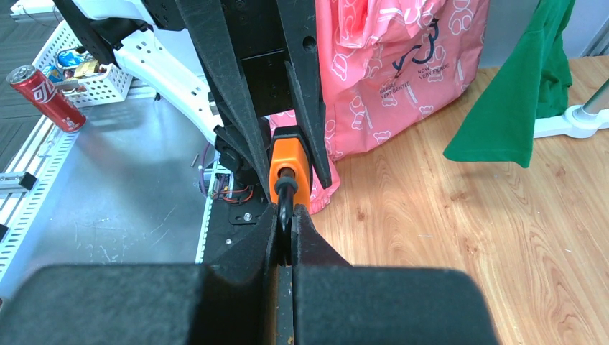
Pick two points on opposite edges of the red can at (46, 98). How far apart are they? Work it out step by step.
Actual size ≈ 5.7 cm
Edges: (37, 109), (56, 88)
Size in the image = sqrt((56 - 37)^2 + (109 - 88)^2) = 28 px
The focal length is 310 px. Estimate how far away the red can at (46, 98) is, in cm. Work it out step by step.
Distance = focal length * actual size / size in the image = 310 * 5.7 / 28 = 63.1 cm
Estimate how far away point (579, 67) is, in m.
0.660
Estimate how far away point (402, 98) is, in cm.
57.4
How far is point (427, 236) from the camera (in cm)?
48.5
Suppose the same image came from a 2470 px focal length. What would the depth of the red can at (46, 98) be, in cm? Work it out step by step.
Distance = focal length * actual size / size in the image = 2470 * 5.7 / 28 = 502.8 cm
